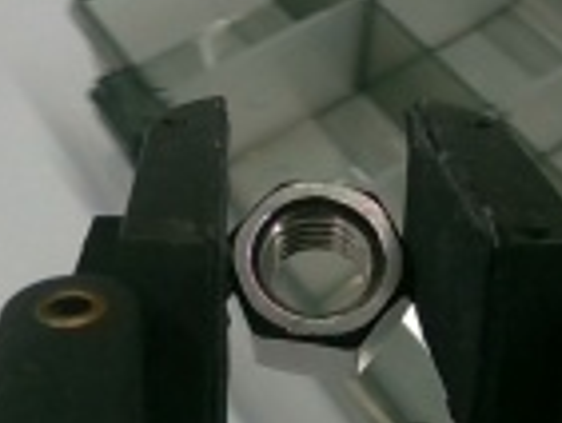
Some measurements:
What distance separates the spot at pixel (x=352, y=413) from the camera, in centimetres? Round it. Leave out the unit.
21
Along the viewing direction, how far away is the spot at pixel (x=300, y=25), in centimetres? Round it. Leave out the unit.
22
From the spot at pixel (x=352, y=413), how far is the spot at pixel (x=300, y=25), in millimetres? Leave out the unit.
95
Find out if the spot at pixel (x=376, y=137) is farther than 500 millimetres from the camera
no
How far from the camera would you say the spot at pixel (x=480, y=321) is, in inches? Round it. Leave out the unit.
3
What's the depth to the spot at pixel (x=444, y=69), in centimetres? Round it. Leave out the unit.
21
